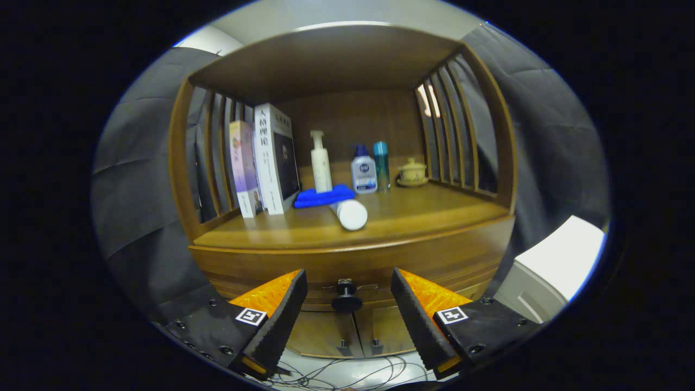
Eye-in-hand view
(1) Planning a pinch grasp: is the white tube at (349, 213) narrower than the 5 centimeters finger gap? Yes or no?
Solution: Yes
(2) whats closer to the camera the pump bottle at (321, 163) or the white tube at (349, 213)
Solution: The white tube
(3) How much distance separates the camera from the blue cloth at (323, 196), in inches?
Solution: ~15.1 inches
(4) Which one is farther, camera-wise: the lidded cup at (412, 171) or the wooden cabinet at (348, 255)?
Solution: The lidded cup
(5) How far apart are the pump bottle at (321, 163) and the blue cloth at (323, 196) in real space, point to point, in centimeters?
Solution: ~10.2 centimeters
